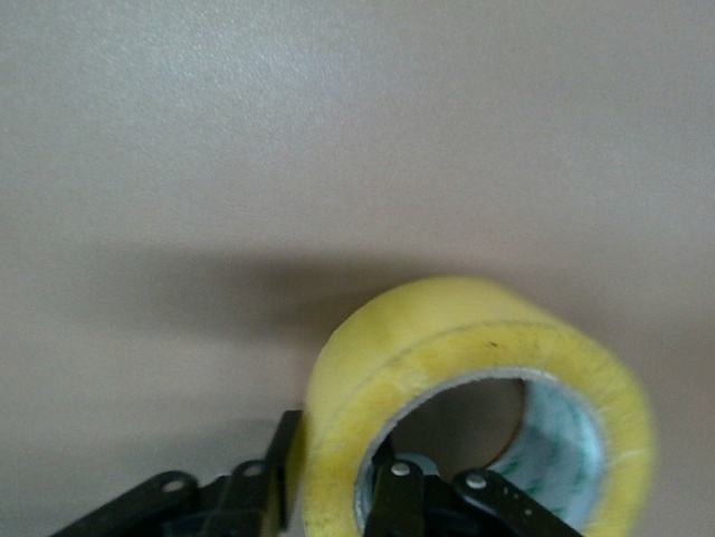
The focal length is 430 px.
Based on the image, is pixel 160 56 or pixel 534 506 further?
pixel 160 56

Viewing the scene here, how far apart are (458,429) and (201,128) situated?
0.15 metres

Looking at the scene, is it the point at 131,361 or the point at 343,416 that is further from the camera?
the point at 131,361

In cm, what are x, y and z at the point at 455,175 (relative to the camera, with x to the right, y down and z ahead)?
(3.4, -3.5, 15.5)

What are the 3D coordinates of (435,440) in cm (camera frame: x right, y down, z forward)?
(3.1, 6.9, 17.8)

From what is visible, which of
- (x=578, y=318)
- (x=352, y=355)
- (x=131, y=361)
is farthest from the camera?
(x=578, y=318)

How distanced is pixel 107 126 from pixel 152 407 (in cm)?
9.7

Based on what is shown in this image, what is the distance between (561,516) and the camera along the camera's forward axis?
5.73 inches

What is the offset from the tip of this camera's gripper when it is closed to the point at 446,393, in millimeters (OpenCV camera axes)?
(45, -14, 10)

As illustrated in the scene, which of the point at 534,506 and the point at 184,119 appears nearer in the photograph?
the point at 534,506

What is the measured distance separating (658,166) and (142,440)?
0.729ft

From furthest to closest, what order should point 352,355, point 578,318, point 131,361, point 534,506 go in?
point 578,318 → point 131,361 → point 352,355 → point 534,506

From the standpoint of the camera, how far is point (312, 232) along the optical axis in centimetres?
15.2

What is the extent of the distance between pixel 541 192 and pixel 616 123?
3.8cm

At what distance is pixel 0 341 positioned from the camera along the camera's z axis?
14.4 cm

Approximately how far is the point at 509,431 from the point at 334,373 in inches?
3.68

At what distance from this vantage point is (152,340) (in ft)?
0.50

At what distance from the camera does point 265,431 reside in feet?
0.54

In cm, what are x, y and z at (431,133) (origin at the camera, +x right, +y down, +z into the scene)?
(2.5, -4.9, 15.1)

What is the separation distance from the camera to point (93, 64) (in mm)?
131

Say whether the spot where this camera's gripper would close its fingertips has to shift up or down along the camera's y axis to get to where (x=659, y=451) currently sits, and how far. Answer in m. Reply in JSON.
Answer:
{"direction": "down", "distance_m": 0.020}

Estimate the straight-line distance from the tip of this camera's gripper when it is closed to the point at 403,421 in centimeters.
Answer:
2.9

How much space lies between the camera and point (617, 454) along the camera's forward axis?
13.1 cm

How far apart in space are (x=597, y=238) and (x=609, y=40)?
2.81 inches

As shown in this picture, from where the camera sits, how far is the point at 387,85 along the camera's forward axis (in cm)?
14.5

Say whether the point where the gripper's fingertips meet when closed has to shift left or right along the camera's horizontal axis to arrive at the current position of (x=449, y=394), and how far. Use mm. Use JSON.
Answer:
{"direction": "right", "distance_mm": 46}

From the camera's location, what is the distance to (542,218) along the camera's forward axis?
0.16m
